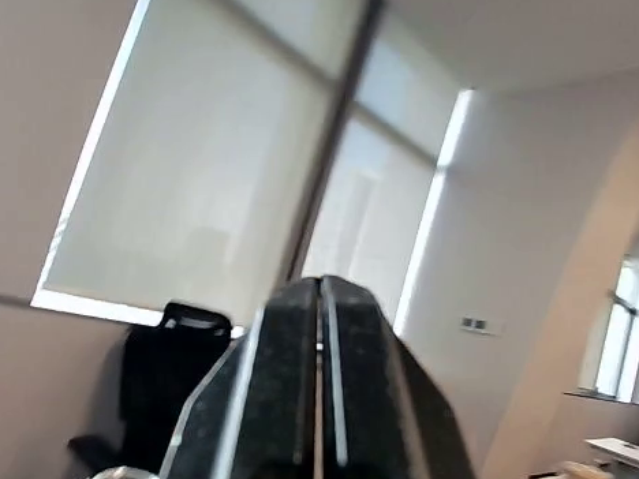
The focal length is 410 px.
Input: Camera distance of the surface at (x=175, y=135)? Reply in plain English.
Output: The surface at (x=175, y=135) appears at a camera distance of 1.70 metres.
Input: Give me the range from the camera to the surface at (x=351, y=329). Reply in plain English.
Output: Measured from the camera, the surface at (x=351, y=329) is 0.07 metres away.
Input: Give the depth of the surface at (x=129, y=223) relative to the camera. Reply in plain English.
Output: The depth at the surface at (x=129, y=223) is 1.61 metres.
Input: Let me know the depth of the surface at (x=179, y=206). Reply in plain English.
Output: From the viewpoint of this photo, the surface at (x=179, y=206) is 1.73 metres away.
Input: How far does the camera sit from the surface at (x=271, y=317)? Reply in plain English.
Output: Seen from the camera, the surface at (x=271, y=317) lies at a depth of 0.07 metres.
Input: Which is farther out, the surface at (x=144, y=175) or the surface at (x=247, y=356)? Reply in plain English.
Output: Of the surface at (x=144, y=175) and the surface at (x=247, y=356), the more remote from the camera is the surface at (x=144, y=175).
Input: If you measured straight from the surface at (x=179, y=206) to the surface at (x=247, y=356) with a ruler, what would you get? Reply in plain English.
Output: The straight-line distance between the surface at (x=179, y=206) and the surface at (x=247, y=356) is 1.77 metres.
